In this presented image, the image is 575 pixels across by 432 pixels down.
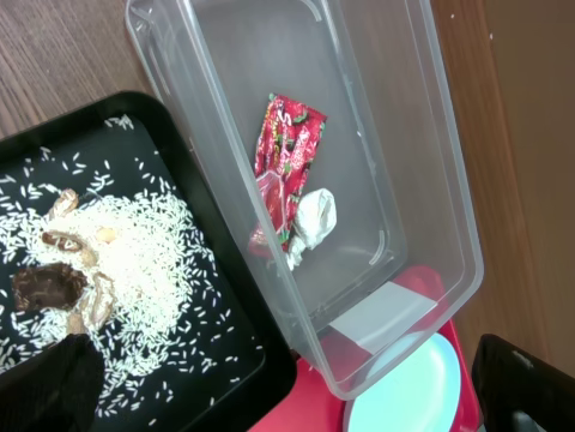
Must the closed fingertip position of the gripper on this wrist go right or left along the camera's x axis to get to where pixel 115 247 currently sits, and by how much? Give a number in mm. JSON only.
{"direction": "left", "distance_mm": 125}

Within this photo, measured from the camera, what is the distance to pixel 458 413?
523 millimetres

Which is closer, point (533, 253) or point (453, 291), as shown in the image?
point (453, 291)

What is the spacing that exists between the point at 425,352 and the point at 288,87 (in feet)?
1.149

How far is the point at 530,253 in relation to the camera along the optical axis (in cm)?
58.9

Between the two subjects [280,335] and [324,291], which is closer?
[280,335]

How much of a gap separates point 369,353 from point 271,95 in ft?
0.743

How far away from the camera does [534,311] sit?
61.1 cm

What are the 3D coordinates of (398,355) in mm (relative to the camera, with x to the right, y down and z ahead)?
(86, 109, 301)

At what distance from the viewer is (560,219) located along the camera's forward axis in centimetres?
53.2

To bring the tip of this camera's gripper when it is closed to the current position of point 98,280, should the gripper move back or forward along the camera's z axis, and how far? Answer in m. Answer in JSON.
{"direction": "forward", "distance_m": 0.182}

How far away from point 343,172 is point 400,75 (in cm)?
10.3

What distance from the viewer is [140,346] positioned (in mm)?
300

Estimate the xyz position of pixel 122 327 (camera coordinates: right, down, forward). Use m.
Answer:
(-0.124, 0.083, 0.292)

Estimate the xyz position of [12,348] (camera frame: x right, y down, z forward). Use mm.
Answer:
(-183, 88, 257)

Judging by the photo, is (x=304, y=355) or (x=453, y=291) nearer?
(x=304, y=355)

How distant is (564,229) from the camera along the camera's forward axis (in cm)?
53.5

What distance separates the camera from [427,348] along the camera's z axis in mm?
471

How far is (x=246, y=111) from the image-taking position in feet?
1.074

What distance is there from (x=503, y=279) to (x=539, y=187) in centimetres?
13.7

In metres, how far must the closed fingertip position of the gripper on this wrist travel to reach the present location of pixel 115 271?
0.227

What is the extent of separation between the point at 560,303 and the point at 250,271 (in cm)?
54.5

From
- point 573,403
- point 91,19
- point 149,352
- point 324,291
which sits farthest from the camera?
point 324,291

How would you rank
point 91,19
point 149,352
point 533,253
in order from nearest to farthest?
point 91,19 → point 149,352 → point 533,253

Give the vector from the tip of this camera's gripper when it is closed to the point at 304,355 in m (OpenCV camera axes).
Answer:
(0.014, 0.071, 0.198)

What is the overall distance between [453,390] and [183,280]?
385 millimetres

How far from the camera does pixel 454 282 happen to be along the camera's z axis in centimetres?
35.0
